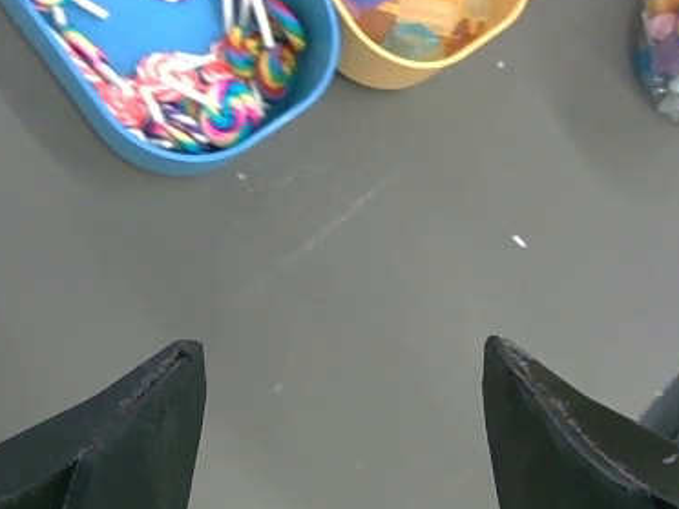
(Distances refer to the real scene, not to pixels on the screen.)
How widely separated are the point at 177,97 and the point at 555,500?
234 millimetres

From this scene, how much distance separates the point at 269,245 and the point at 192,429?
18.0cm

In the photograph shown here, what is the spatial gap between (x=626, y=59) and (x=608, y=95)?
0.085 ft

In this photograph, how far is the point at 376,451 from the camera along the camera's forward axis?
32.4cm

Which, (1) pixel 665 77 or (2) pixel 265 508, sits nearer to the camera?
(2) pixel 265 508

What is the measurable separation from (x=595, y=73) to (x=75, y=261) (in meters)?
0.28

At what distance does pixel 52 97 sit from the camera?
285 millimetres

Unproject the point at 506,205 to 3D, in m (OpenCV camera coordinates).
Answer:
(0.084, -0.025, 0.359)

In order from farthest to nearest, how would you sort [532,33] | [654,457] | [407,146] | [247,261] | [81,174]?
[532,33], [407,146], [247,261], [81,174], [654,457]

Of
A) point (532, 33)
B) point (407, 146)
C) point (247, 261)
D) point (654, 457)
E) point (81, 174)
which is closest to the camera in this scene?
point (654, 457)

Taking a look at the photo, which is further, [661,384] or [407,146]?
[661,384]

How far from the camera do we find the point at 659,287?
390 mm

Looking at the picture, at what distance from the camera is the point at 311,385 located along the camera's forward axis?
1.033ft

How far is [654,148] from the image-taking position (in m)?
0.40

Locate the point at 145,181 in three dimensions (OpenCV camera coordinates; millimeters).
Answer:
(-81, -30, 296)

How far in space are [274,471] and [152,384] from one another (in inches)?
8.07

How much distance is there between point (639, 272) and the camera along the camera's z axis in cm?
38.6

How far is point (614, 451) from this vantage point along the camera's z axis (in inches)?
3.41

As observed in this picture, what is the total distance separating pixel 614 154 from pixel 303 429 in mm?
223

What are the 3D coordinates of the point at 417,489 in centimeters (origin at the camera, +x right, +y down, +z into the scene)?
(3.6, 10.9, 32.9)

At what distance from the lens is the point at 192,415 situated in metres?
0.14

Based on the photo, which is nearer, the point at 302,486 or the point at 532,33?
the point at 302,486

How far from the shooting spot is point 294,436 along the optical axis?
12.22 inches
